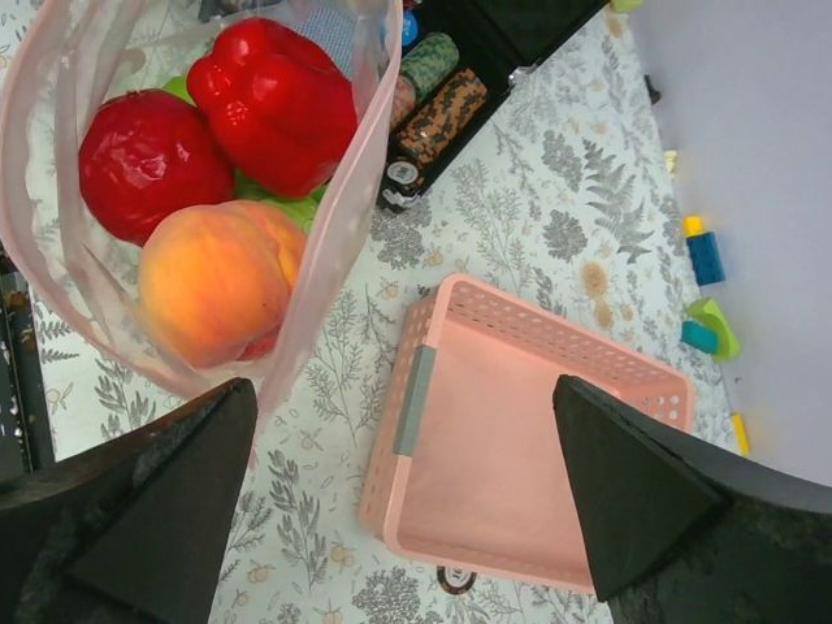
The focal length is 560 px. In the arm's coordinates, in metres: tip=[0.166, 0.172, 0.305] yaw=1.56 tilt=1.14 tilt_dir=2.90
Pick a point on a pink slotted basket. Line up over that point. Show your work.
Pink slotted basket: pixel (468, 499)
Going straight down, the gripper lands at: (221, 420)
Gap right in the picture ≈ 0.216 m
Gap up in the picture ≈ -0.066 m
Picture right, in the arm's axes = (cos(yaw), sin(yaw)) = (cos(1.56), sin(1.56)) = (0.011, 1.000)
Picture up, in the arm's axes = (-sin(yaw), cos(yaw)) = (-1.000, 0.011)
Move = gap right × picture right + gap up × picture up = 0.216 × (0.011, 1.000) + (-0.066) × (-1.000, 0.011) = (0.068, 0.215) m
Goal = tip + move = (0.166, 0.172) + (0.068, 0.215) = (0.234, 0.387) m
Distance to move = √(0.068² + 0.215²) = 0.225 m
Lined up already (within 0.02 m)? 0.225 ≥ 0.02, so no
